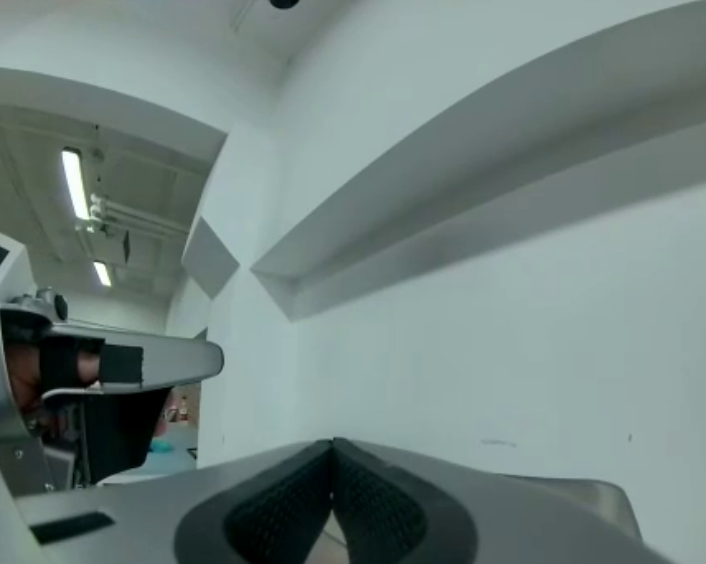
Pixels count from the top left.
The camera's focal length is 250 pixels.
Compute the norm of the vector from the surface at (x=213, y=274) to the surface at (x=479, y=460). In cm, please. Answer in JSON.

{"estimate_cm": 93.0}

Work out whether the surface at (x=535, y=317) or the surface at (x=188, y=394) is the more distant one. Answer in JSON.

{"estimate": "surface at (x=188, y=394)"}

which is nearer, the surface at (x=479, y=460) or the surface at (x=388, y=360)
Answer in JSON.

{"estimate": "surface at (x=479, y=460)"}

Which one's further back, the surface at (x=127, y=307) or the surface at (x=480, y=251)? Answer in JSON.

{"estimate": "surface at (x=127, y=307)"}

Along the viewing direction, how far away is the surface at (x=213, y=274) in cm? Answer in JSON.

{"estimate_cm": 83.2}

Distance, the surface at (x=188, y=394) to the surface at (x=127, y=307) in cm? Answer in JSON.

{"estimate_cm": 445.4}

